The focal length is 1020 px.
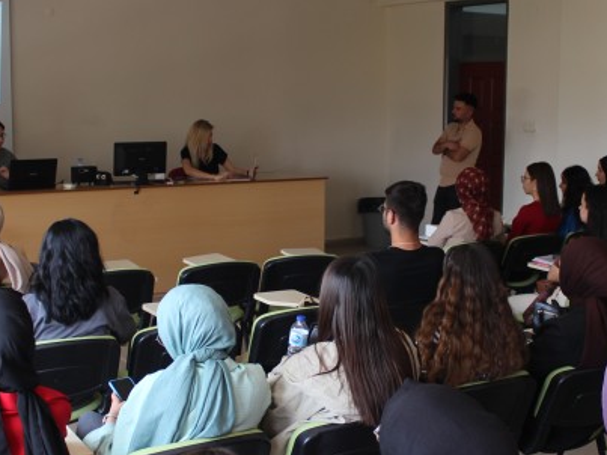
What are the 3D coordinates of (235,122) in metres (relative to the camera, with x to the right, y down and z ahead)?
(-0.72, -1.11, 10.85)

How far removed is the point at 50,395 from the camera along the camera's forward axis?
9.37ft

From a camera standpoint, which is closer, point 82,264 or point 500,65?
point 82,264

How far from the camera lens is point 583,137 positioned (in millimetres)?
9427

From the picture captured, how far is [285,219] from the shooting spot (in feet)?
30.3

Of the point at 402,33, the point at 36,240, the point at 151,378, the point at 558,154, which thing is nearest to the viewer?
the point at 151,378

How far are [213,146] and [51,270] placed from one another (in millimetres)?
5425

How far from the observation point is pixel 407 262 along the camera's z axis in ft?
16.6

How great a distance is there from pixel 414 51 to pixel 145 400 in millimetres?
9117

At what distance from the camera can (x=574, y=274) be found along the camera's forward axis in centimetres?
417

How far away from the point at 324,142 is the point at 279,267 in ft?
19.3

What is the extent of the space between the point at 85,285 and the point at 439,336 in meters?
1.48

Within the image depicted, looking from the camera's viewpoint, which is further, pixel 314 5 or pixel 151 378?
pixel 314 5

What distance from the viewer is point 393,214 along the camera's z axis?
5.17m

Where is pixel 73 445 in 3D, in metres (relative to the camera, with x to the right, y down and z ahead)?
(-0.68, 0.64, 3.00)

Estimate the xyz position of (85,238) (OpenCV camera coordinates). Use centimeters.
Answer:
(-89, 5, 414)

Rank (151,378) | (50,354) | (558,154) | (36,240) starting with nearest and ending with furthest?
(151,378) → (50,354) → (36,240) → (558,154)

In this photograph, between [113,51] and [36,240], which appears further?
[113,51]

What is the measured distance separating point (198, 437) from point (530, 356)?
1.80m

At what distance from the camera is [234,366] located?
9.85ft

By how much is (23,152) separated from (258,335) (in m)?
6.08

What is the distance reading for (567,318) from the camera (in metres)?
4.07

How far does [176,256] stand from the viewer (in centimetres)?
866
